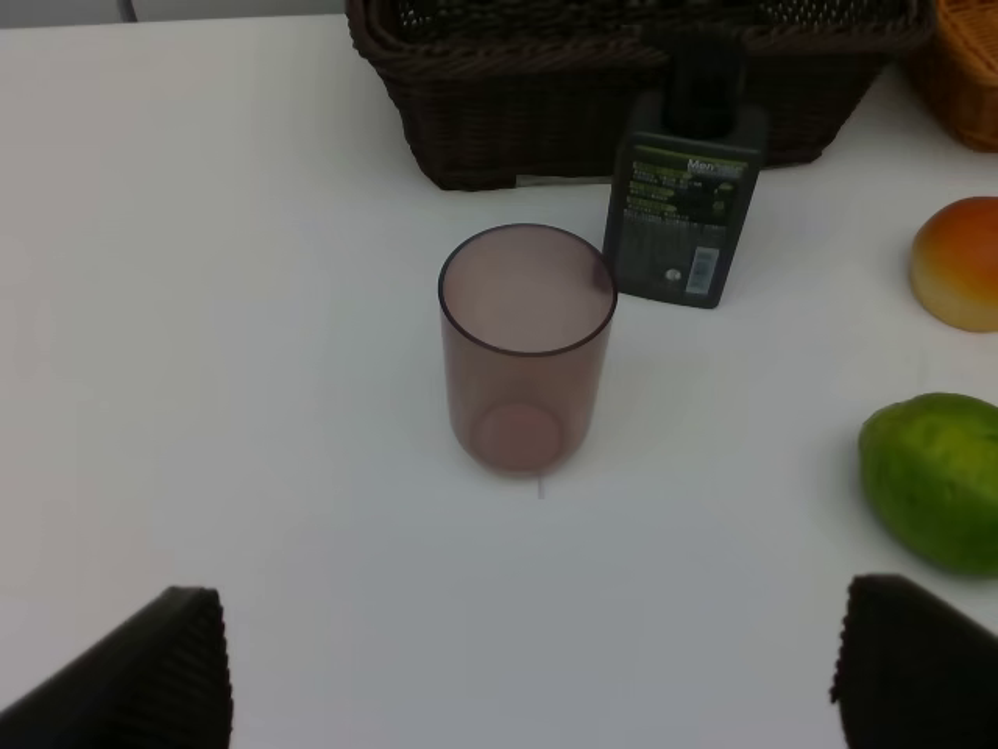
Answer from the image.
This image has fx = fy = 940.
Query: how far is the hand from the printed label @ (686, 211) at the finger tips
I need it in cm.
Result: 33.8 centimetres
